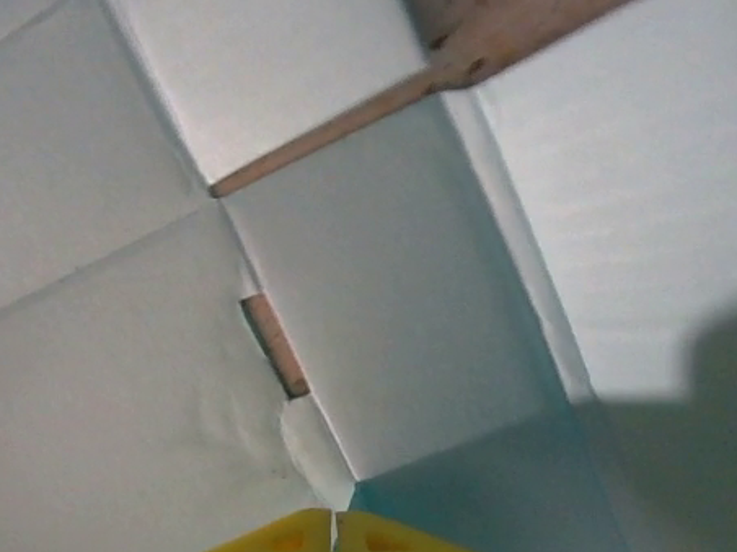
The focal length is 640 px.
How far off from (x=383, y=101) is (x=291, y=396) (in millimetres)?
54

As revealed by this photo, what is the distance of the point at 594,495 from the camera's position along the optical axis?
0.111 meters

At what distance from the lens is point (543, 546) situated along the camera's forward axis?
0.116m

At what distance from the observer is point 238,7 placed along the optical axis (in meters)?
0.099

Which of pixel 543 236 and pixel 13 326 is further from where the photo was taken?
pixel 13 326

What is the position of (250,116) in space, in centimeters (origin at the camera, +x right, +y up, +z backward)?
(-1.9, 2.6, -10.4)

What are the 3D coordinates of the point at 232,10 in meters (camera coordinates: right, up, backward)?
(-0.021, 0.041, -0.100)

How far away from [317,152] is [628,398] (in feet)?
0.212

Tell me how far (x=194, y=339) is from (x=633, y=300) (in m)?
0.075

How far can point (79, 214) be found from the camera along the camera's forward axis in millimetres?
113

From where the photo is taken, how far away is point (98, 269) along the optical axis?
0.115 m

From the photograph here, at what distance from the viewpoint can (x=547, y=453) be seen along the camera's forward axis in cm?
11.1

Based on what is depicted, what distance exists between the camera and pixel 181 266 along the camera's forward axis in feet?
0.369

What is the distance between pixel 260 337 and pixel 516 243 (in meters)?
0.047

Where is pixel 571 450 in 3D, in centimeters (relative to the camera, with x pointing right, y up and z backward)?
(3.5, -3.0, -11.0)

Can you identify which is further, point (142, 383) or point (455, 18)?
point (142, 383)

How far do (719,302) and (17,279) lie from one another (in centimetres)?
12.3

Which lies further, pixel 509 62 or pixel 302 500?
pixel 302 500

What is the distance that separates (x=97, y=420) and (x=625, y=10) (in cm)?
11.7

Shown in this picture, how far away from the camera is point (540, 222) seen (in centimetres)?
10.1

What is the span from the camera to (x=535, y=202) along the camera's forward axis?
10.0 cm
